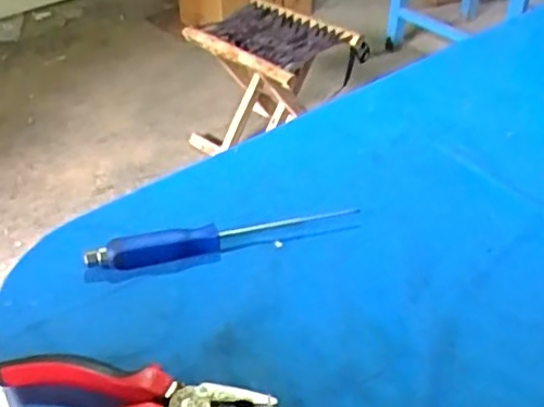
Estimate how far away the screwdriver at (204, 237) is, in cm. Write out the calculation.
Edges: (83, 256), (359, 211)
True span across the line of sight ~ 19.2 cm
Span in pixels = sqrt((359 - 83)**2 + (256 - 211)**2) = 280 px
Focal length ~ 650 px
Distance from the camera = focal length * true span / span in pixels = 650 * 19.2 / 280 = 44.6 cm
